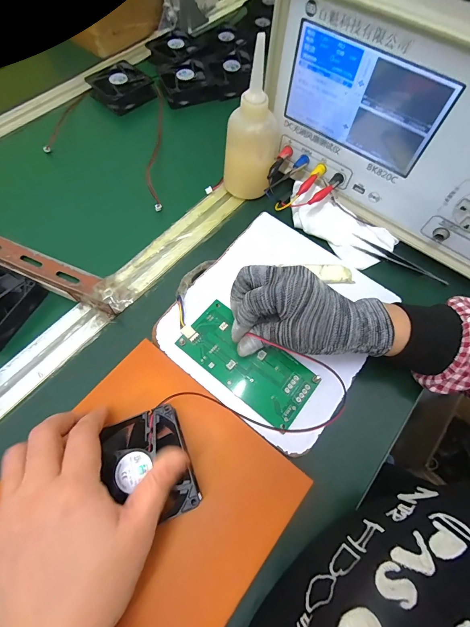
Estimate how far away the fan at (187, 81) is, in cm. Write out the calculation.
Edge pixels: (161, 90), (213, 76)
True span parallel to the image plane ≈ 8.9 cm
Span in pixels = √((213 - 161)² + (90 - 76)²) = 54 px
Focal length ≈ 300 px
Depth = focal length · true span / span in pixels = 300 · 8.9 / 54 = 49.4 cm
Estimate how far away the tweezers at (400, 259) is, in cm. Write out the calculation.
Edge pixels: (353, 235), (448, 282)
True span parallel to the image plane ≈ 12.8 cm
Span in pixels = √((448 - 353)² + (282 - 235)²) = 106 px
Depth = focal length · true span / span in pixels = 300 · 12.8 / 106 = 36.2 cm
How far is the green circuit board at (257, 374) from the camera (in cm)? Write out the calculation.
Edge pixels: (182, 328), (296, 417)
True span parallel to the image plane ≈ 14.3 cm
Span in pixels = √((296 - 182)² + (417 - 328)²) = 145 px
Depth = focal length · true span / span in pixels = 300 · 14.3 / 145 = 29.6 cm
